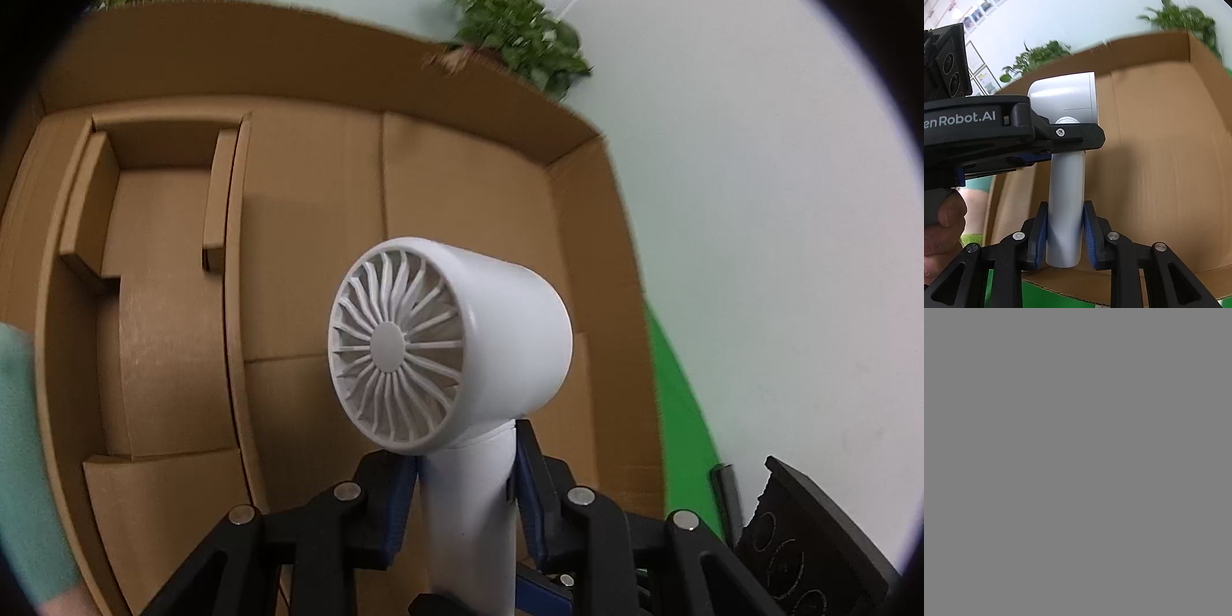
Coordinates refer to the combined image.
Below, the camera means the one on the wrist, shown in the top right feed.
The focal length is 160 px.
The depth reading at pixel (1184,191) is 5.4 inches.
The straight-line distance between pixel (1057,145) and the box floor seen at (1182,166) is 5.6 inches.
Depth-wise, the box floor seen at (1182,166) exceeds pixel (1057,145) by 2.2 inches.
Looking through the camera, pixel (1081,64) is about 9.6 inches away.
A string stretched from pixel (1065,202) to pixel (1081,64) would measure 9.3 inches.
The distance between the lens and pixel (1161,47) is 7.2 inches.
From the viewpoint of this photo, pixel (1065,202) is 4.0 inches away.
